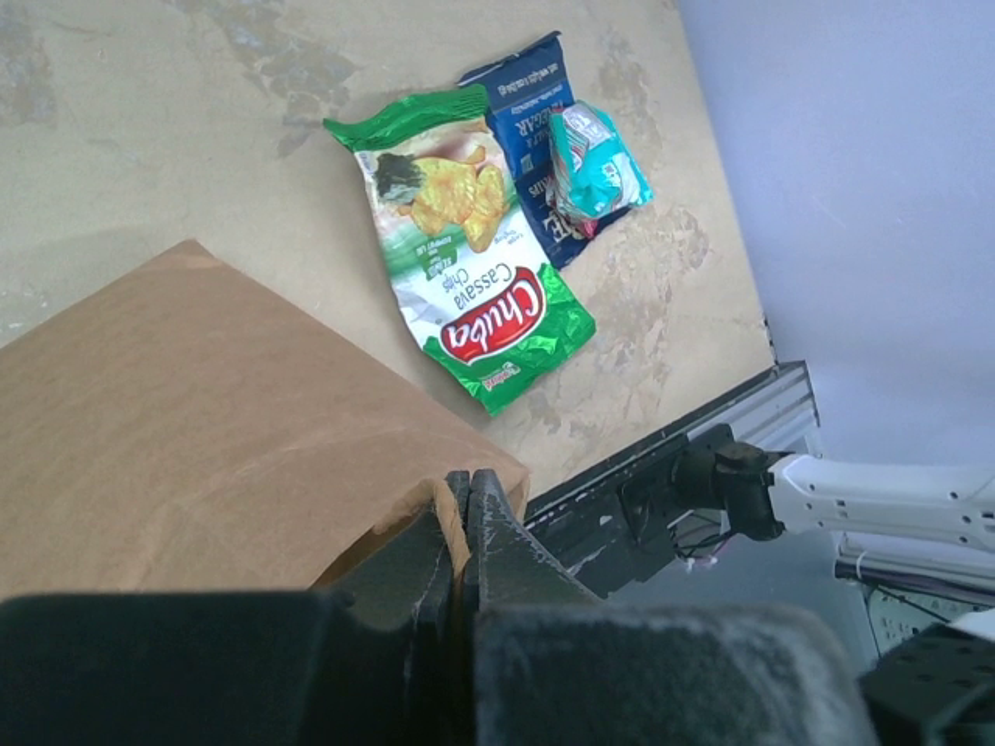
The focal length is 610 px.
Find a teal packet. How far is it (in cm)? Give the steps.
Pixel: (599, 179)
Edge pixels: (552, 113), (610, 213)
Apparent size = √((610 - 552)² + (213 - 113)²) = 116 px
True size ≈ 11.4 cm
Distance from the camera = focal length · true size / apparent size = 610 · 11.4 / 116 = 59.9 cm
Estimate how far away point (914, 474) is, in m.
0.477
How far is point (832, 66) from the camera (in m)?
0.707
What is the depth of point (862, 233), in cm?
74.2
